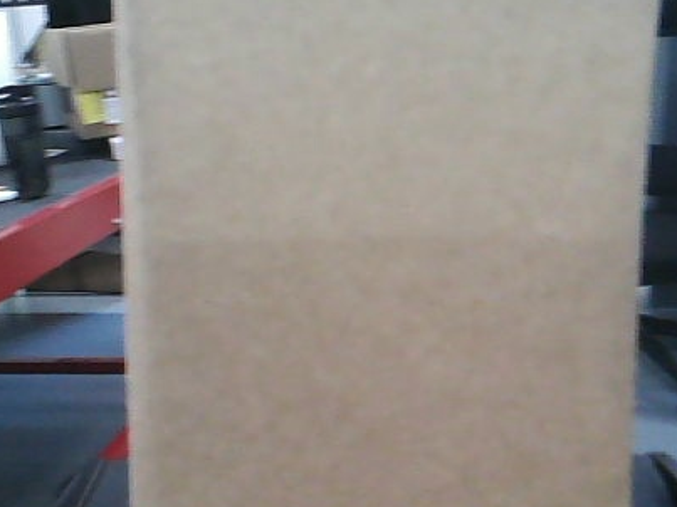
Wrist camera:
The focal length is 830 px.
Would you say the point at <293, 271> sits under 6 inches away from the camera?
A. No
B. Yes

B.

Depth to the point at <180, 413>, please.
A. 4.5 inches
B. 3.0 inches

B.

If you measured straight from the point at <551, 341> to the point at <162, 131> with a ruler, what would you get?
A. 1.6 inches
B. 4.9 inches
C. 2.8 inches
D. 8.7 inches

A.

